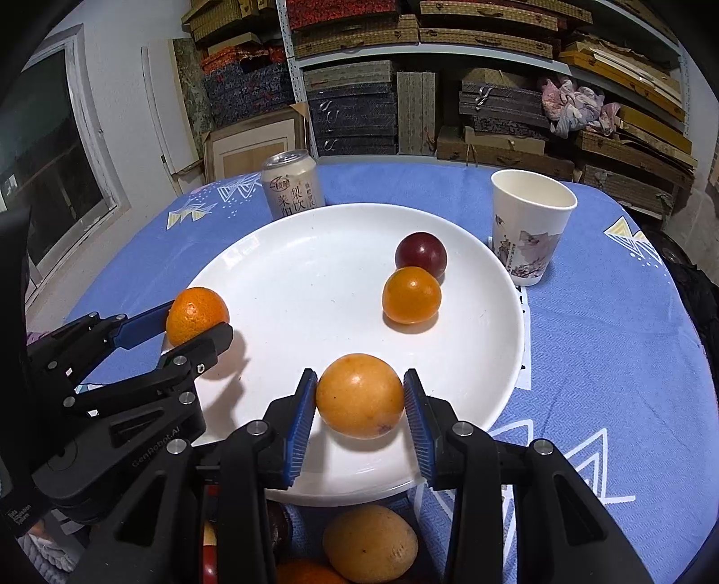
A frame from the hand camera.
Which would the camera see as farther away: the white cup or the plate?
the plate

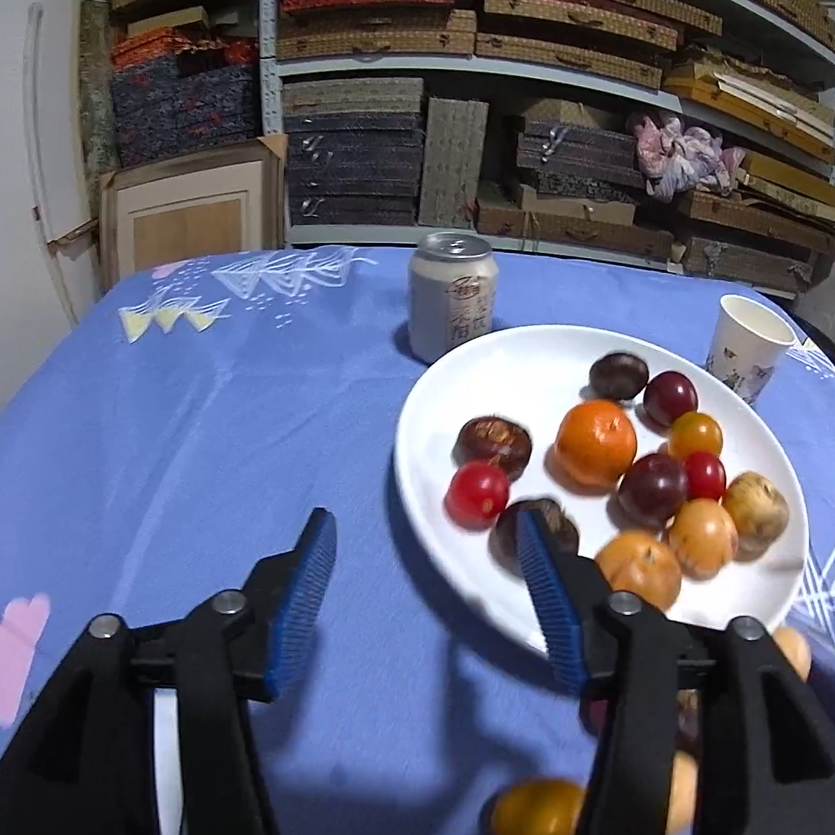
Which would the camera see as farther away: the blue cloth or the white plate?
the white plate

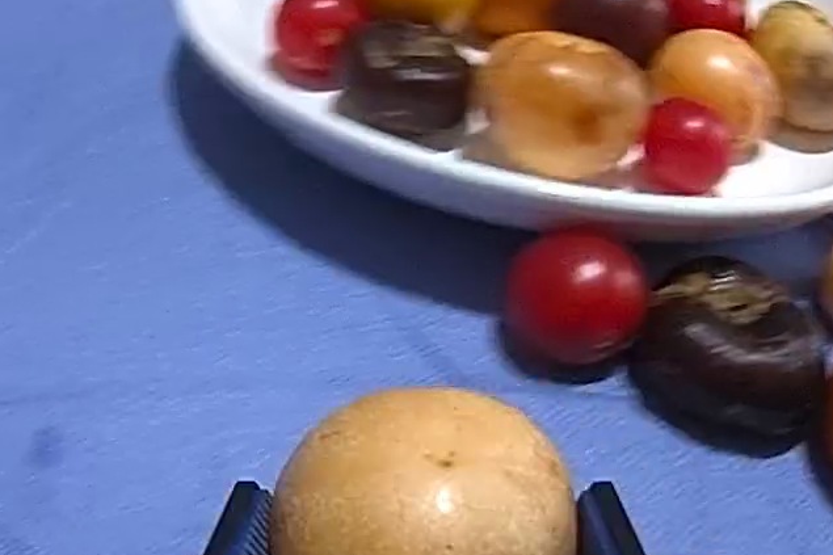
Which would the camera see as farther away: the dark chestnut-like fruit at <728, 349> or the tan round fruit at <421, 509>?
the dark chestnut-like fruit

